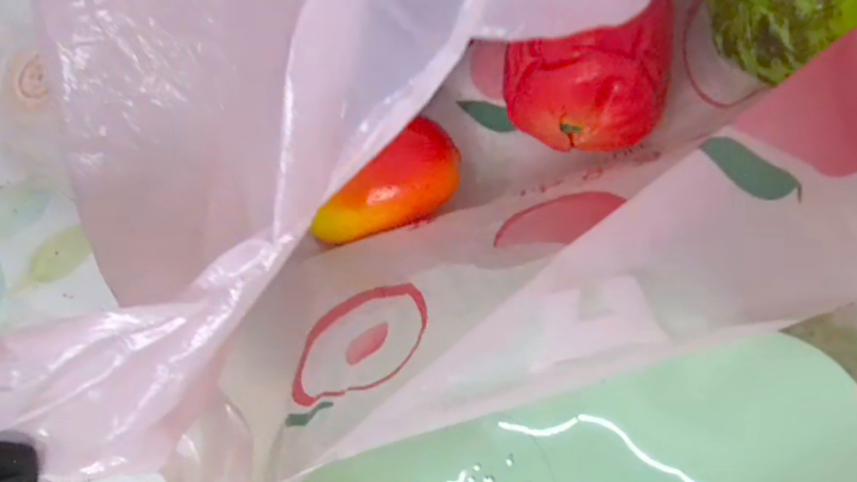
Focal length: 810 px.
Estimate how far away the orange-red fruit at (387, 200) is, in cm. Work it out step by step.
Real size ~ 6.1 cm
Opposite edges: (343, 243), (451, 140)
Size in pixels = sqrt((451 - 343)**2 + (243 - 140)**2) = 149 px
Depth = focal length * real size / size in pixels = 810 * 6.1 / 149 = 33.2 cm
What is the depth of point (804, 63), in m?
0.26
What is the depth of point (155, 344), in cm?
21.1
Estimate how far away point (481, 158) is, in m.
0.36
